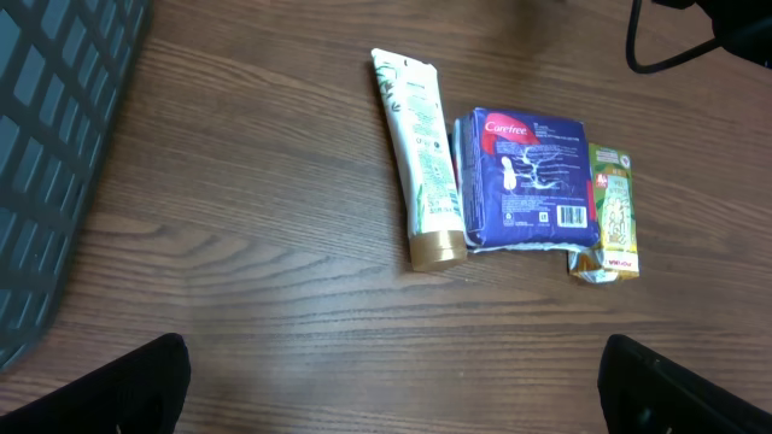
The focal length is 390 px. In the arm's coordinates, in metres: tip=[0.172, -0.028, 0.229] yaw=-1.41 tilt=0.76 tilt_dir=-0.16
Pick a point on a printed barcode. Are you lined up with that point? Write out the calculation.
Printed barcode: at (572, 215)
Where the gripper would land if lowered straight down: (301, 329)
Gap right in the picture ≈ 0.227 m
Gap up in the picture ≈ 0.100 m
Picture right, in the arm's axes = (cos(yaw), sin(yaw)) = (cos(-1.41), sin(-1.41)) = (0.160, -0.987)
Picture up, in the arm's axes = (-sin(yaw), cos(yaw)) = (0.987, 0.160)
Move = gap right × picture right + gap up × picture up = 0.227 × (0.160, -0.987) + 0.100 × (0.987, 0.160) = (0.135, -0.208) m
Target = tip + move = (0.172, -0.028) + (0.135, -0.208) = (0.307, -0.236) m
Distance to move = √(0.135² + (-0.208)²) = 0.248 m
Lined up (within 0.02 m)? 0.248 ≥ 0.02, so no
